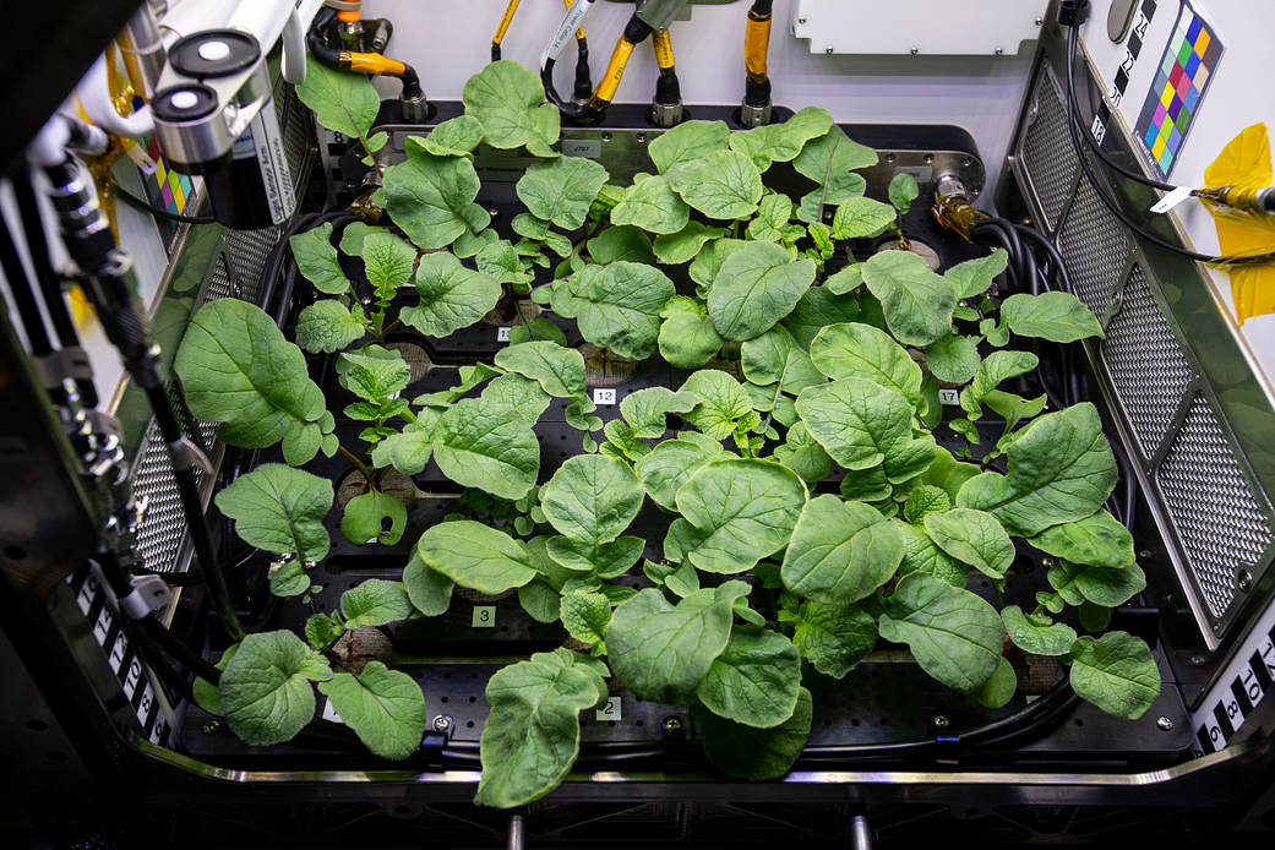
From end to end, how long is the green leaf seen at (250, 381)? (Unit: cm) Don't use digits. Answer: nine centimetres
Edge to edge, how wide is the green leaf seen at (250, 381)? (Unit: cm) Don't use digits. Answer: six centimetres
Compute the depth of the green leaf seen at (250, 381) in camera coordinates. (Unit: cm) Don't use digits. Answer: seventy-nine centimetres
